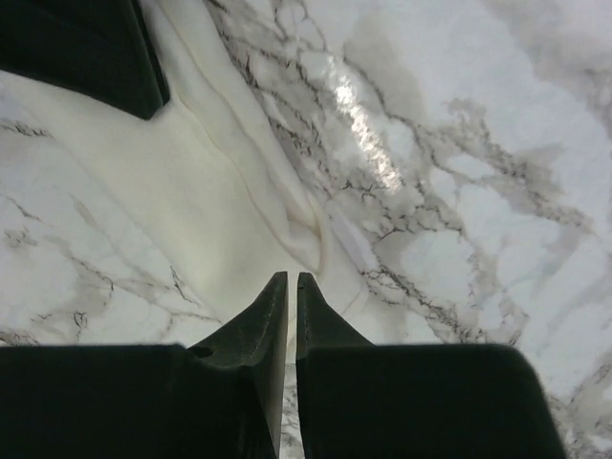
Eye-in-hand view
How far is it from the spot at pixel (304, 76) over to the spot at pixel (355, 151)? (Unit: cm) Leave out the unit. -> 4.5
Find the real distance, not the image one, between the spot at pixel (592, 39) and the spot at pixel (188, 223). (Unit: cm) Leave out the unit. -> 21.3
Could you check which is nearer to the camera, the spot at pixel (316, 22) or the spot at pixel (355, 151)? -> spot at pixel (316, 22)
